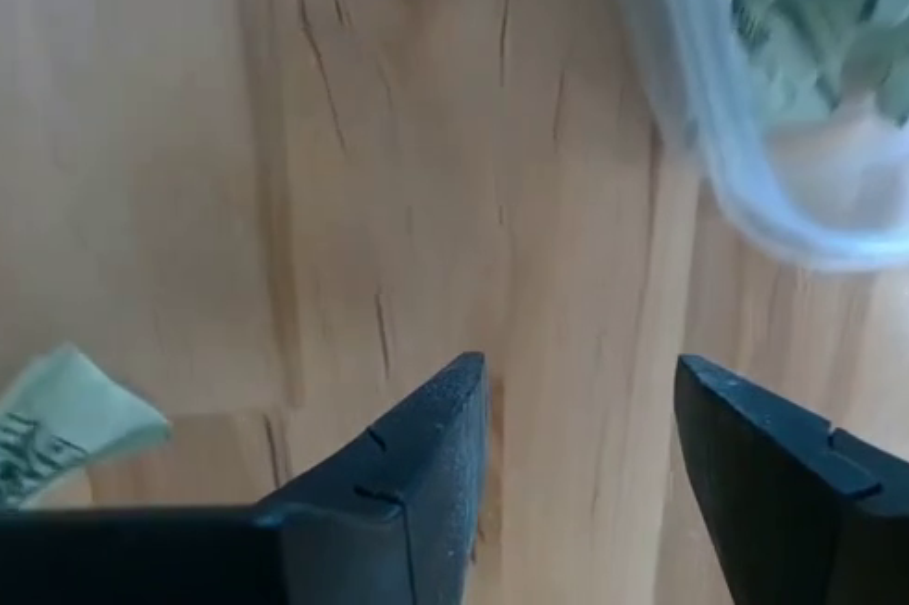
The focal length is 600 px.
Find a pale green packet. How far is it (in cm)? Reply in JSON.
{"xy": [67, 420], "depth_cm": 11.5}
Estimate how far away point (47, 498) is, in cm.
12.3
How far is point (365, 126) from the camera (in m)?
0.118
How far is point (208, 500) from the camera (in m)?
0.131
